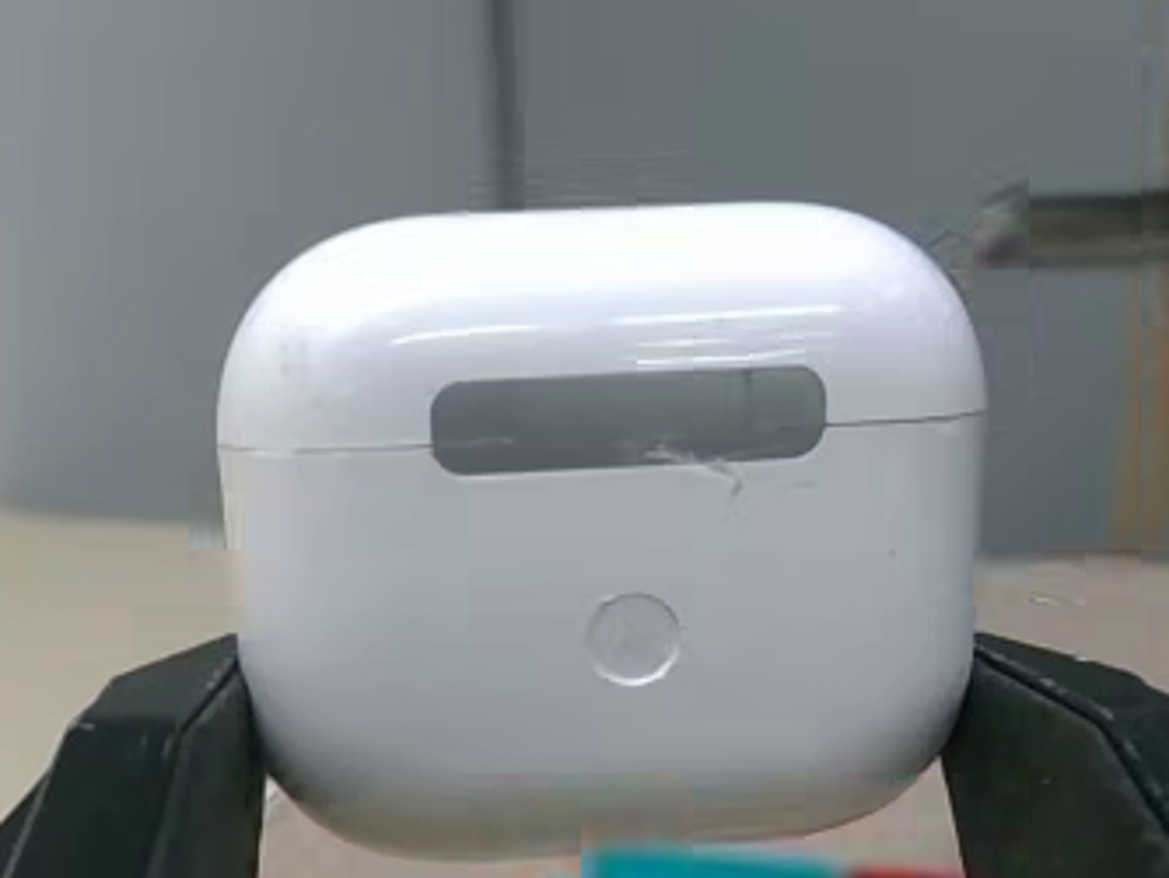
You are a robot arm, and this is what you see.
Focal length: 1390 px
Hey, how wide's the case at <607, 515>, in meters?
About 0.049 meters
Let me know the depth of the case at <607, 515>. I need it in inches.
About 3.4 inches
